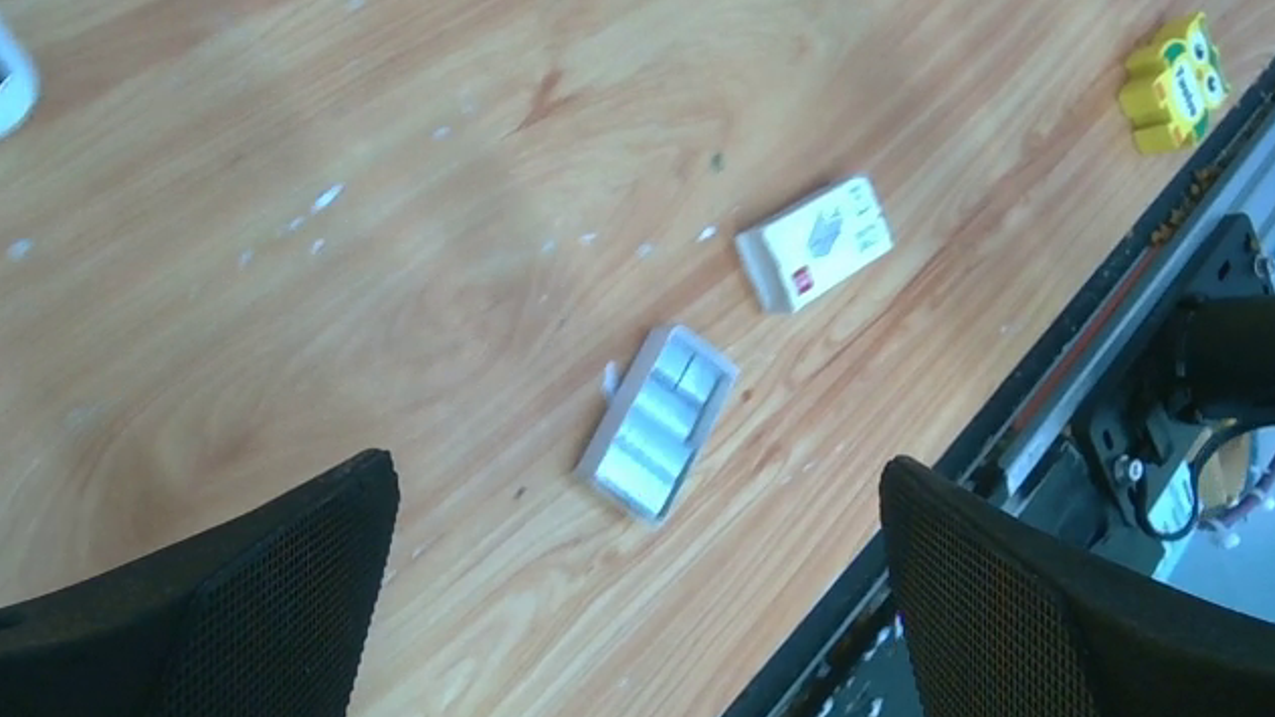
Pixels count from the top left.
The width of the tiny white box near (821, 239) is 3 centimeters.
The photo places the tiny white box near (821, 239) at a depth of 30 centimeters.
